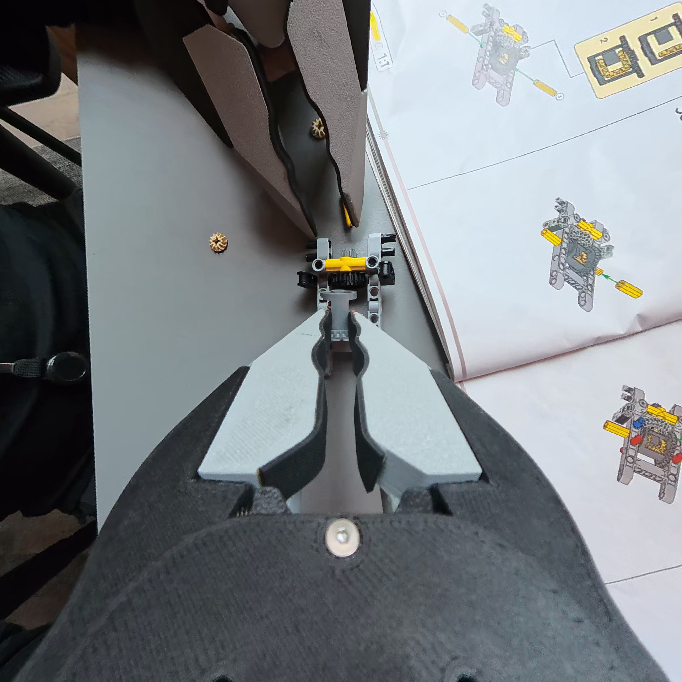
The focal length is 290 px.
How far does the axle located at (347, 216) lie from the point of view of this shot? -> It's roughly 18.2 centimetres from the lens.
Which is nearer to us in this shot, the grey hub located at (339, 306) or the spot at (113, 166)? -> It's the grey hub located at (339, 306).
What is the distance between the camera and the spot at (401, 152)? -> Close to 18.0 centimetres.
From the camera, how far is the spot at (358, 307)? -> 18.7 centimetres, roughly.
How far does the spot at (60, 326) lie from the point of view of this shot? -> Depth: 26.8 centimetres.
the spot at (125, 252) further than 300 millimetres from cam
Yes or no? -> No
